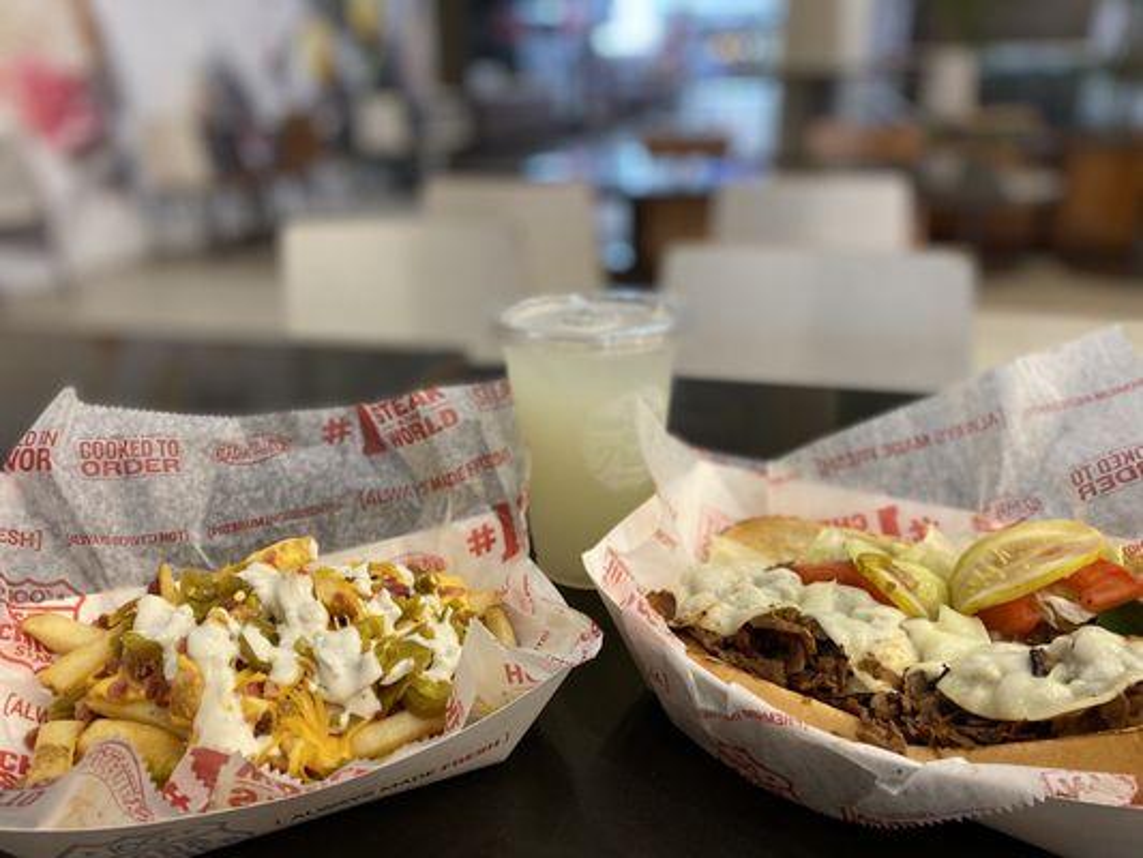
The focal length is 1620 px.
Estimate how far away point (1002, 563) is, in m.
0.547
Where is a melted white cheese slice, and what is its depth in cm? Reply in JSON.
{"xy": [815, 601], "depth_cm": 53.6}
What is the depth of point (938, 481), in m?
0.652
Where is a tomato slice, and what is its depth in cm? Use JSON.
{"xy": [839, 575], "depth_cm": 55.7}
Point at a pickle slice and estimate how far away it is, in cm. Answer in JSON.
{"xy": [1021, 560], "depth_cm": 54.2}
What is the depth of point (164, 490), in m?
0.593
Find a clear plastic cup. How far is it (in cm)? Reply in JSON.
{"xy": [586, 412], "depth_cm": 62.2}
